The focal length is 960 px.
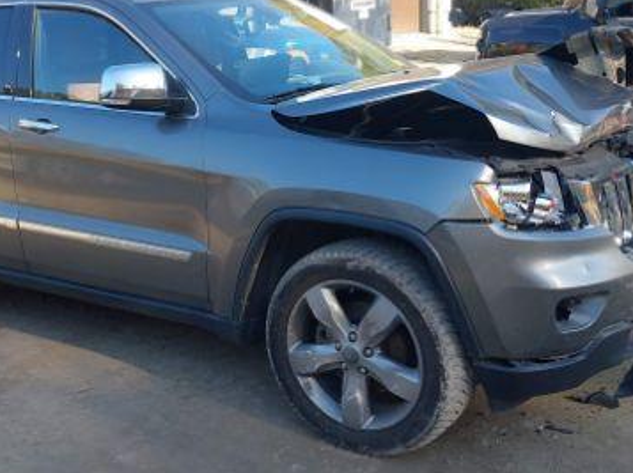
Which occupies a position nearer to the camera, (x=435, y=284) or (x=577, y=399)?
(x=435, y=284)

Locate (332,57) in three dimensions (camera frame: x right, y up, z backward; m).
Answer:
(0.07, 0.84, -4.52)

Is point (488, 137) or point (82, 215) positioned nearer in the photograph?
point (488, 137)

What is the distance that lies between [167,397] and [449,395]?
139cm

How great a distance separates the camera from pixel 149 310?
13.8ft

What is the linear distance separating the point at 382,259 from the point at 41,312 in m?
2.60

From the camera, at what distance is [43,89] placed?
4.41 meters

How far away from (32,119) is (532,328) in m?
2.46

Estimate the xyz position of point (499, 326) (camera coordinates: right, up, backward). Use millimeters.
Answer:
(610, -304, -3289)

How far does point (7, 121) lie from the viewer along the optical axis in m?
4.46

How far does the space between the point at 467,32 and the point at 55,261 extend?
64.8ft

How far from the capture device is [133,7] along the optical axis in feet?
13.7

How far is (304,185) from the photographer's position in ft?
11.7

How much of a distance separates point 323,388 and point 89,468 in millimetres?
949

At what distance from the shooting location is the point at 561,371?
131 inches

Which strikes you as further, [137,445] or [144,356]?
[144,356]

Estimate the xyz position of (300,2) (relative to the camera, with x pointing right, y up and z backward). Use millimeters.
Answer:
(-86, 1230, -5072)

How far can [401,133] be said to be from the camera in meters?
3.49

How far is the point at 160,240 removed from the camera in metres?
4.03

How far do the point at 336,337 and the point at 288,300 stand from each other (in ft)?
0.76

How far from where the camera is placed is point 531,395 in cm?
338
